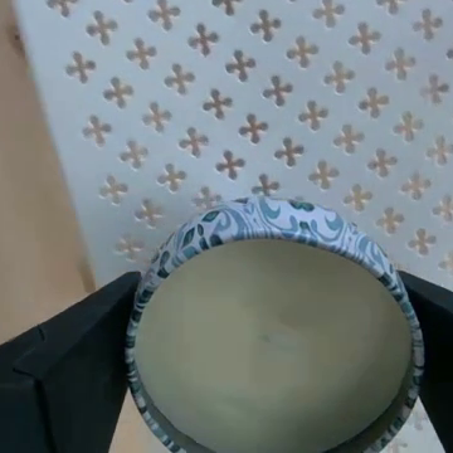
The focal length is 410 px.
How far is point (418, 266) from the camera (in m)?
0.115
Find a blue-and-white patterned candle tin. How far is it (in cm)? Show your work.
Location: (273, 313)
Edge pixels: (128, 324), (418, 324)
Size in pixels = 418 − 128 = 290 px
Actual size ≈ 5.5 cm
Depth = focal length × actual size ÷ size in pixels = 410 × 5.5 ÷ 290 = 7.8 cm
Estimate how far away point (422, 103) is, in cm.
10.6
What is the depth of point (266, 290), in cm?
7.9
